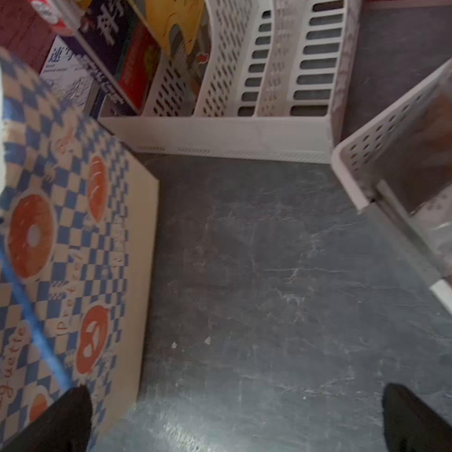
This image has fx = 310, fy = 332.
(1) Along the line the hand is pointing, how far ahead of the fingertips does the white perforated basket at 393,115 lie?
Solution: 26.5 cm
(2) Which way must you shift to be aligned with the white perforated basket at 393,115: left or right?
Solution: Right
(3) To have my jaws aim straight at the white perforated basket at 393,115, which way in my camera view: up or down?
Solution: Up
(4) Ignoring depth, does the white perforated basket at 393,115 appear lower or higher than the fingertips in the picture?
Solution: Higher
